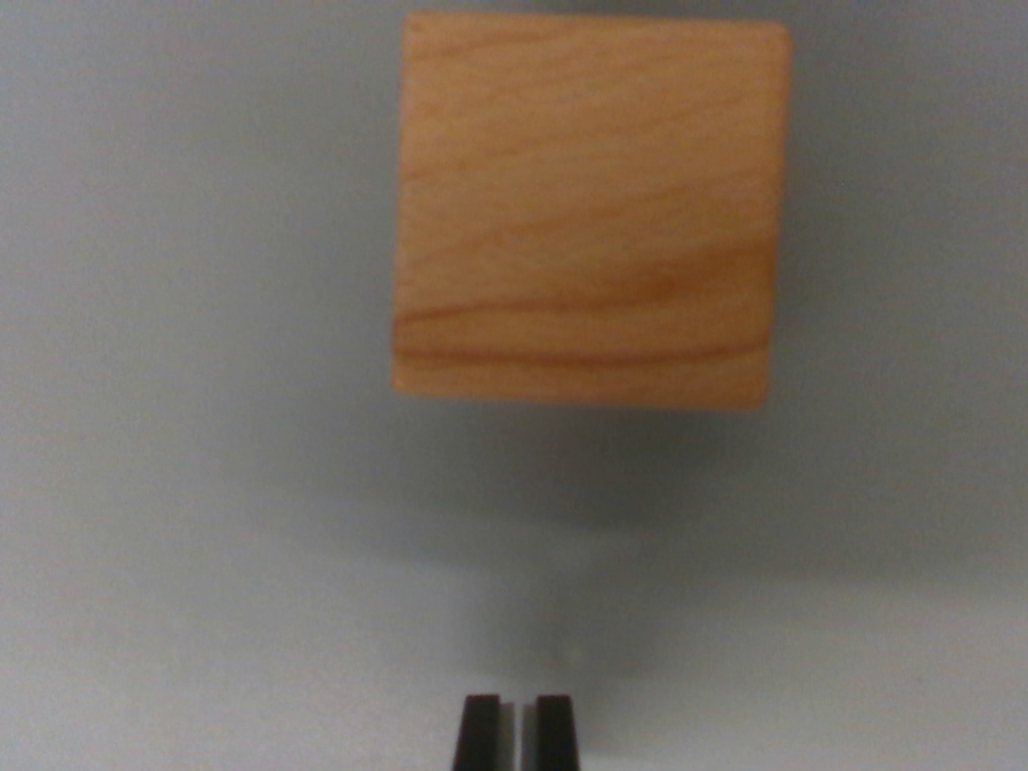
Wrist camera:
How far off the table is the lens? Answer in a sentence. It's 156 mm up.
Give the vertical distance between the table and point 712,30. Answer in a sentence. Its height is 44 mm.
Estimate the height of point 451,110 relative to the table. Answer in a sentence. Its height is 44 mm.
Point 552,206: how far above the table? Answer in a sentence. Its height is 44 mm.
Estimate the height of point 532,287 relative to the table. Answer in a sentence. Its height is 44 mm.
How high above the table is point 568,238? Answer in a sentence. It's 44 mm up.
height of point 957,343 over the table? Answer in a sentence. It's 0 mm up.
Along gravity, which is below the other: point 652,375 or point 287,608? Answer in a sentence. It's point 287,608.
